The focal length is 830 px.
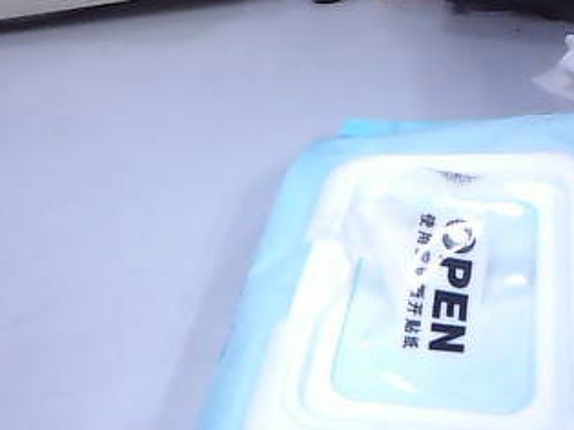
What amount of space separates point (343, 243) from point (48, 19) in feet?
1.02

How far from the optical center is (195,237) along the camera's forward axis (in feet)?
1.07

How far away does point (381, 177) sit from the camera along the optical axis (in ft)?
0.89

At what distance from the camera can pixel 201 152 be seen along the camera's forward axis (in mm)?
369

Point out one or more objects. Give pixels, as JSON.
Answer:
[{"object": "clear seal printed OPEN", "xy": [436, 286]}]

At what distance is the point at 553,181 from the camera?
25.0cm

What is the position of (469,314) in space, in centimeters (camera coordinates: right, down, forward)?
(4.8, 2.6, 22.3)

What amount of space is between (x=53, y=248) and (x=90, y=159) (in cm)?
5.8

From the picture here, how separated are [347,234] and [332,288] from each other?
2.2cm

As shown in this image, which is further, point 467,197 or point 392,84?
point 392,84

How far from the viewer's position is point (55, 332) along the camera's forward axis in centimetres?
29.9

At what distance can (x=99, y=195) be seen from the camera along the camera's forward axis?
0.36 meters

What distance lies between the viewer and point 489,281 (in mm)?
229

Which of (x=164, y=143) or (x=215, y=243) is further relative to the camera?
(x=164, y=143)

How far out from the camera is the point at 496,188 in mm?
254

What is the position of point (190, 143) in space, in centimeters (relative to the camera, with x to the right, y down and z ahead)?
(-4.4, -3.3, 37.7)

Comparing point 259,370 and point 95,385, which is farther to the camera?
point 95,385

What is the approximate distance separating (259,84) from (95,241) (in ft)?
0.40
